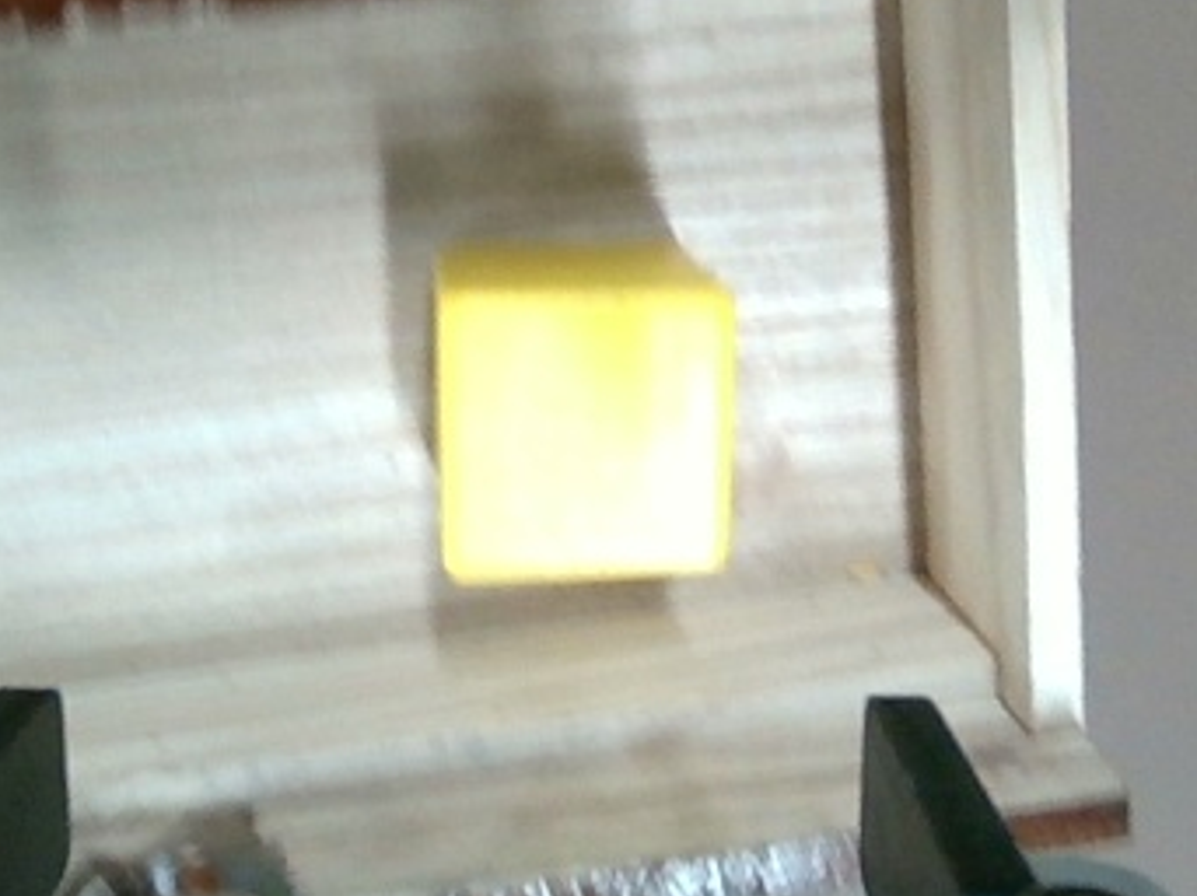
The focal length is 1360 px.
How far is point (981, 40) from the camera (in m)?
0.23
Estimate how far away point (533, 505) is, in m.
0.23
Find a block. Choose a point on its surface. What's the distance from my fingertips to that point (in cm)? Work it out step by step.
Where the fingertips would meet: at (464, 766), depth ≈ 16.4 cm
Block: at (582, 351), depth ≈ 22.4 cm
Ahead = object depth - fingertip depth = 22.4 - 16.4 = 6.0 cm
Right of the fingertips ≈ 1.6 cm
Down from the fingertips ≈ -4.6 cm
Total distance = √(ahead² + right² + down²) = √(6.0² + 1.6² + (-4.6)²) = 7.7 cm
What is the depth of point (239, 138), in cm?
26.1
